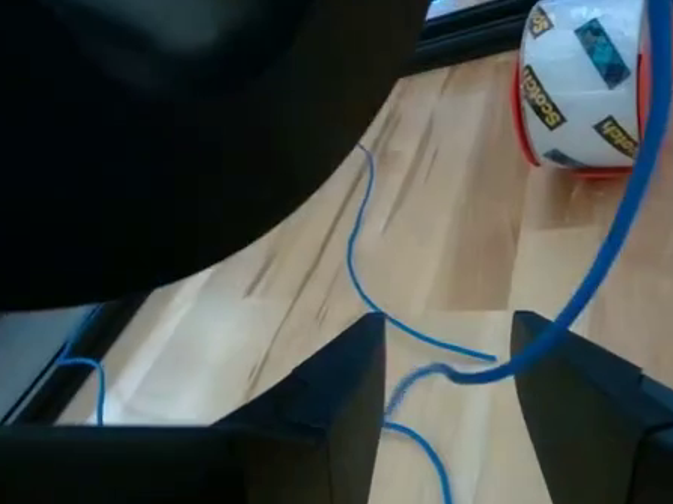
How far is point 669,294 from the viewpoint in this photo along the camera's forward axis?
18.7 cm

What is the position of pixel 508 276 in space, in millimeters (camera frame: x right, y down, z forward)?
(86, 12, 235)

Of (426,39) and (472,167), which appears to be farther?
(426,39)

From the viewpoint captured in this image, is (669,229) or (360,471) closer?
(360,471)

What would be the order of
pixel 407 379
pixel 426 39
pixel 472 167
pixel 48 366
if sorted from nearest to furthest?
pixel 407 379
pixel 472 167
pixel 48 366
pixel 426 39

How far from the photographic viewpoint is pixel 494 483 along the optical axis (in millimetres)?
171

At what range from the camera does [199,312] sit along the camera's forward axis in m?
0.34

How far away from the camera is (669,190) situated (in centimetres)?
22.4

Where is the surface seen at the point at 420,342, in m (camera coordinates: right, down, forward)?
(0.041, 0.044, 0.232)

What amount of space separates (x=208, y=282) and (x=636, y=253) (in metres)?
0.27

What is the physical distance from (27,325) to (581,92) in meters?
2.62

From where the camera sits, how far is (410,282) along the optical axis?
0.865 ft

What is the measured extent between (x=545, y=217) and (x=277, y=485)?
0.787 ft

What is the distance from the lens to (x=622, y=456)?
0.186 ft

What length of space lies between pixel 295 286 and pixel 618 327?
0.607ft

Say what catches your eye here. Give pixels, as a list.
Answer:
- cord [472, 372]

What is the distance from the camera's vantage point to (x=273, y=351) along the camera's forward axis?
27.7cm

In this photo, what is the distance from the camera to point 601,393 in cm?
6.3
